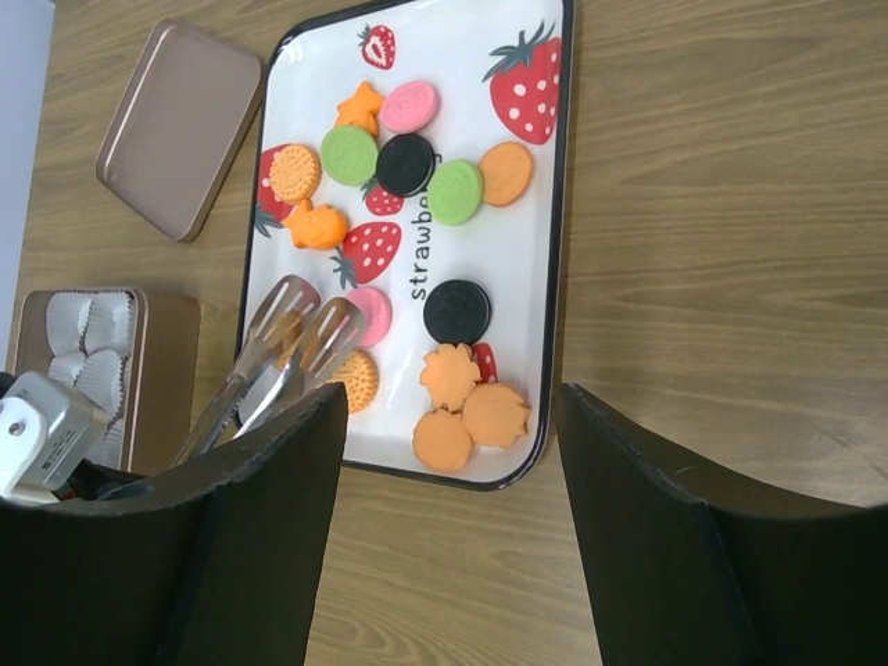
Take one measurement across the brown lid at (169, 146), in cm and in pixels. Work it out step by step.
Physical size ≈ 18.9 cm
Endpoints: (140, 212), (218, 37)
Size in the image = √((218 - 140)² + (212 - 37)²) = 192 px
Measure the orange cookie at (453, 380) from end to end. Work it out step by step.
Physical size ≈ 3.7 cm
Endpoints: (437, 351), (464, 399)
Size in the image = √((464 - 437)² + (399 - 351)²) = 55 px
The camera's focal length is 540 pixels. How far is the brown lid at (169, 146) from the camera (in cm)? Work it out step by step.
Distance from the camera = focal length · physical size / size in the image = 540 · 18.9 / 192 = 53.2 cm
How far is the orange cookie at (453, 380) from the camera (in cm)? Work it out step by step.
Distance from the camera = focal length · physical size / size in the image = 540 · 3.7 / 55 = 36.3 cm
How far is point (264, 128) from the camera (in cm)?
46.0
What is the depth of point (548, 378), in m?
0.33
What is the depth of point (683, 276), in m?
0.31
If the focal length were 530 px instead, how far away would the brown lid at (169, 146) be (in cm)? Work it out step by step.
Distance from the camera = focal length · physical size / size in the image = 530 · 18.9 / 192 = 52.2 cm
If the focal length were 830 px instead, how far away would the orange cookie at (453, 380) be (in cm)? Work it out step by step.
Distance from the camera = focal length · physical size / size in the image = 830 · 3.7 / 55 = 55.8 cm
